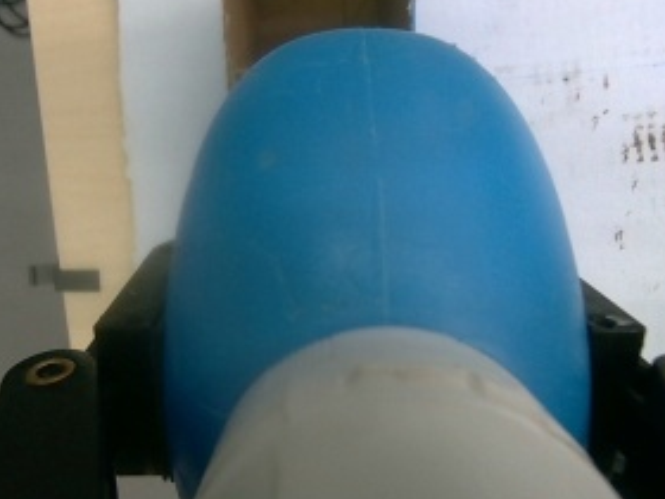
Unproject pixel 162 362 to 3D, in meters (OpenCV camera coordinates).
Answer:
(-0.025, 0.017, 0.076)

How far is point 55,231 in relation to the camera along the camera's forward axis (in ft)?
1.526

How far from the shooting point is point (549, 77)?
16.84 inches

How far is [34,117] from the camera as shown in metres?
1.065

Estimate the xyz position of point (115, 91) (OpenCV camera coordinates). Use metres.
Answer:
(-0.193, -0.140, 0.439)

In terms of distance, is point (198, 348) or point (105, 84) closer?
point (198, 348)

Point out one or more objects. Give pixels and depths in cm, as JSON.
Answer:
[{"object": "blue bottle", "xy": [376, 224], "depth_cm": 7.0}]

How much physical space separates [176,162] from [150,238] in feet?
0.239

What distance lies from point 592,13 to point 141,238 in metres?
0.420

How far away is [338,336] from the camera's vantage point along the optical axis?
66mm

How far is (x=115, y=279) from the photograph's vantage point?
47.0cm

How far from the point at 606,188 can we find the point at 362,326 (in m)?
0.440

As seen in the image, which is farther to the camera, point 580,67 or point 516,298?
point 580,67

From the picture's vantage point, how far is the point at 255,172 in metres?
0.074

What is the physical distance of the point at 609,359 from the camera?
8.0 cm

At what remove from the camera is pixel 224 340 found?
70 mm
